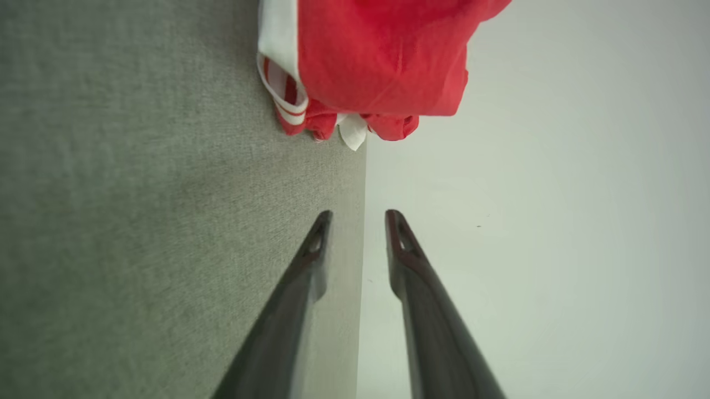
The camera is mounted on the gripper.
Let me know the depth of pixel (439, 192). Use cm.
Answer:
The camera sees pixel (439, 192) at a depth of 48.2 cm.
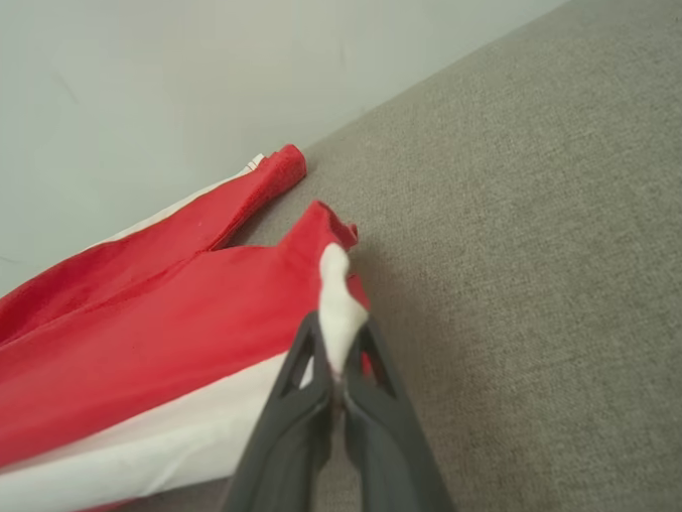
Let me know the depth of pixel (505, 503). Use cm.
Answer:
The camera sees pixel (505, 503) at a depth of 12.3 cm.
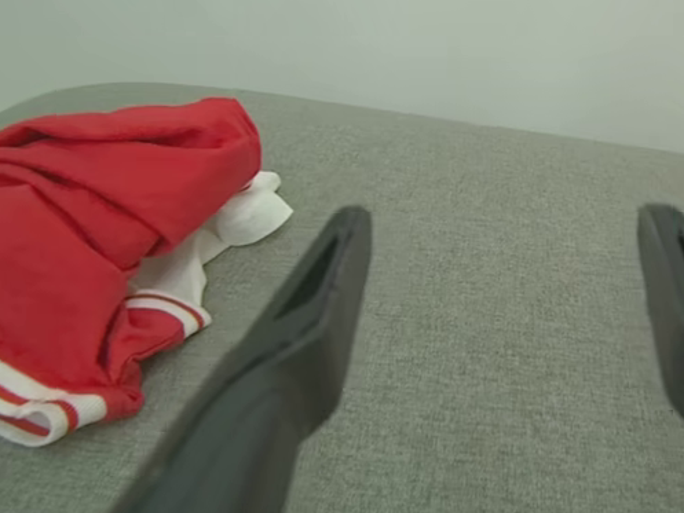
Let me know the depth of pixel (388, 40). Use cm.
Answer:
The camera sees pixel (388, 40) at a depth of 60.6 cm.
